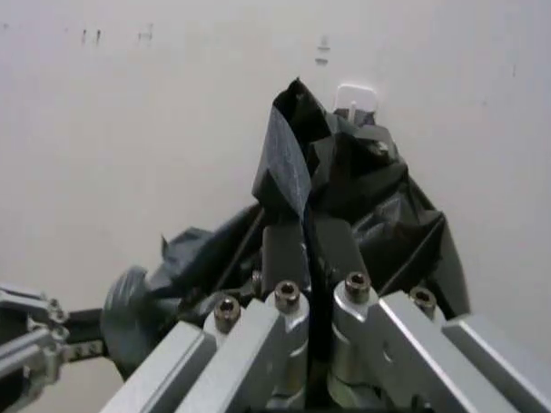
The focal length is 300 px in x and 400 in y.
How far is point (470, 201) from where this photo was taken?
340mm

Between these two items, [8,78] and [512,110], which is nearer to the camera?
[512,110]

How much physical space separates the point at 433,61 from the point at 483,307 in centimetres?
22.1

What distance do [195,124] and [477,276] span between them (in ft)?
1.284

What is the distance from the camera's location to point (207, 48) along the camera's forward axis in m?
0.435

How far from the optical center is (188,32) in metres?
0.445

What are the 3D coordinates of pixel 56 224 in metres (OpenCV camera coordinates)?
(-0.378, 0.024, 0.497)

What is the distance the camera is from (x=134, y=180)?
45.9cm

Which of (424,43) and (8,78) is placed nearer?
(424,43)

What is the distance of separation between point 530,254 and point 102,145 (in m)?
0.596

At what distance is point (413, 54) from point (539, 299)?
0.248 metres

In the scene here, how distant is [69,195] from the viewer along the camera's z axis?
0.492 metres

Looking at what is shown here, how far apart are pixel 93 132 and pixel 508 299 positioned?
60.7 centimetres

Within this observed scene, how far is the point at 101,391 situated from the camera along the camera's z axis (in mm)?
465

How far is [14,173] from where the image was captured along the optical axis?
0.526 meters

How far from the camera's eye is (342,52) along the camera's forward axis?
384mm

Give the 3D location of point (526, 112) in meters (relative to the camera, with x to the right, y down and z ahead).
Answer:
(0.278, -0.078, 0.330)

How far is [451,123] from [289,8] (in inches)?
9.29

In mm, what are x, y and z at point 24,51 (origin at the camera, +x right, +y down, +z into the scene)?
(-462, -214, 529)

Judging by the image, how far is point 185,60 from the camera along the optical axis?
44.4cm

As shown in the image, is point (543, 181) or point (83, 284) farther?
point (83, 284)
